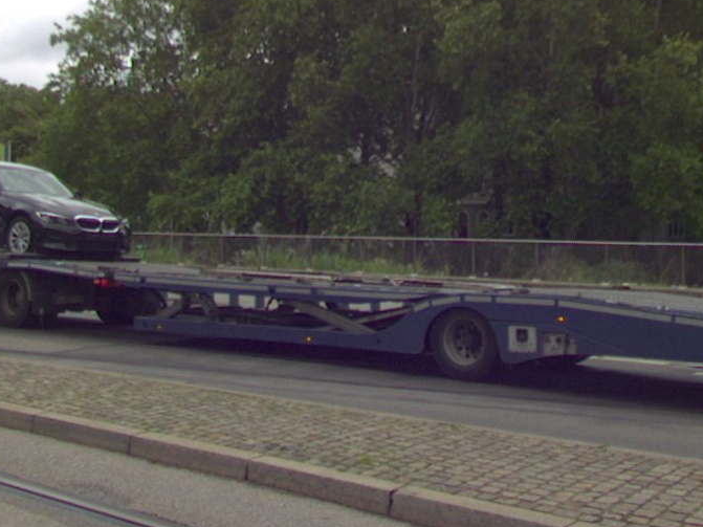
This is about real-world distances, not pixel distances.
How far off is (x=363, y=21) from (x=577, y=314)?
48.2 meters

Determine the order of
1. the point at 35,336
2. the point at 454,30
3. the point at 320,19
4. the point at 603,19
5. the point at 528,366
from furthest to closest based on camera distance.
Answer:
1. the point at 320,19
2. the point at 603,19
3. the point at 454,30
4. the point at 35,336
5. the point at 528,366

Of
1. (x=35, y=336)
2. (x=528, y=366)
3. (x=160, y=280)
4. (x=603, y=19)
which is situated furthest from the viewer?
(x=603, y=19)

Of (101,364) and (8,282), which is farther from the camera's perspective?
(8,282)

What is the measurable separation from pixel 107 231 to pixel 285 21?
38622 millimetres

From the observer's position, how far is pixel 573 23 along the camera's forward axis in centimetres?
4445

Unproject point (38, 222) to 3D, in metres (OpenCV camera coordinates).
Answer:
(-4.55, -0.58, 14.96)

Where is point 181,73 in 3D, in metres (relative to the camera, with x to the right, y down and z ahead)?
(-10.74, -11.62, 64.80)

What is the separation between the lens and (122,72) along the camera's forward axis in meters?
60.3

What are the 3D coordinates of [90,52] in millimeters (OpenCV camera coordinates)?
(-15543, -12166, 60888)

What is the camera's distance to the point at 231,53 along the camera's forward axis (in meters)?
56.2

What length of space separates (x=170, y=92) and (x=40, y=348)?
55392 millimetres

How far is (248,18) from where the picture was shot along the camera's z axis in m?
55.6

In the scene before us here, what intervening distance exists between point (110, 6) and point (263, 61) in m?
11.1

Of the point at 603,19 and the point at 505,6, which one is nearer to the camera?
the point at 603,19

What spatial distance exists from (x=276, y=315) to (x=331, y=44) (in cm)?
4610

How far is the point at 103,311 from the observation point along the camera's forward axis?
1429cm

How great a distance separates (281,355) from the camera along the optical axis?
12.1 meters

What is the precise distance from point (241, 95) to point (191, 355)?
42.7 metres

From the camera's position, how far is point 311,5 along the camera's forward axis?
54.2 metres

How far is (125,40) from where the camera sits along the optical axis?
6839 cm

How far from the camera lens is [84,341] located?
14.1m

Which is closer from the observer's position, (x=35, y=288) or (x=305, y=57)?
(x=35, y=288)
